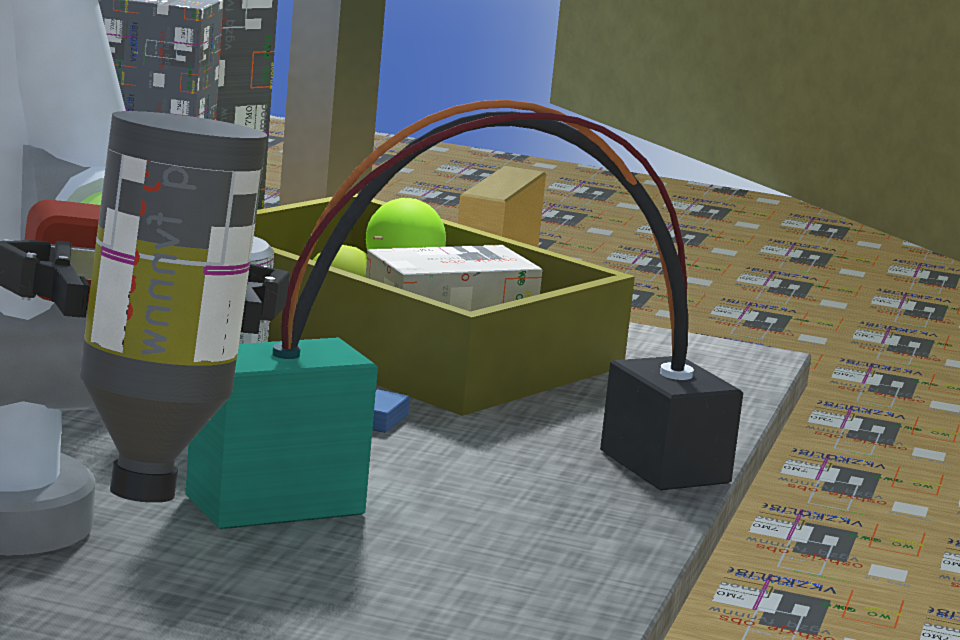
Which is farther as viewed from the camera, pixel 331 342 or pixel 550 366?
pixel 550 366

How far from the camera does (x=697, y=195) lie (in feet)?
20.120

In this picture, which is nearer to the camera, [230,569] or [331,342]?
[230,569]

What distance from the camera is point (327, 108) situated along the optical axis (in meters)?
3.515

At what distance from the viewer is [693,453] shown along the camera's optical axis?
1525mm

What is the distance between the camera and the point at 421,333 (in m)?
1.646

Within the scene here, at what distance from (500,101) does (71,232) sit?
0.347 meters

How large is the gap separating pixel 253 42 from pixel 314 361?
50.5cm

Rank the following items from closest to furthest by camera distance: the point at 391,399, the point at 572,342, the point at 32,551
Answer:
the point at 32,551, the point at 391,399, the point at 572,342

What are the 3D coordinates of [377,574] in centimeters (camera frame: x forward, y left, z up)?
(134.1, 6.1, -15.2)

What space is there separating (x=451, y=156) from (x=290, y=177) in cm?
276.8

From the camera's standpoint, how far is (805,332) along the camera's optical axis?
4.938 meters

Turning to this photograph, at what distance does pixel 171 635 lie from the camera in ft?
4.048

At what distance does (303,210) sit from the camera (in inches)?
74.04

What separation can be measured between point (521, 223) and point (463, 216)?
0.161 meters

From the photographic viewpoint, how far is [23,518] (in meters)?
1.303

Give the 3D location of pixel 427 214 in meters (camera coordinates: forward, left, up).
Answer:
(1.801, 0.042, 0.084)
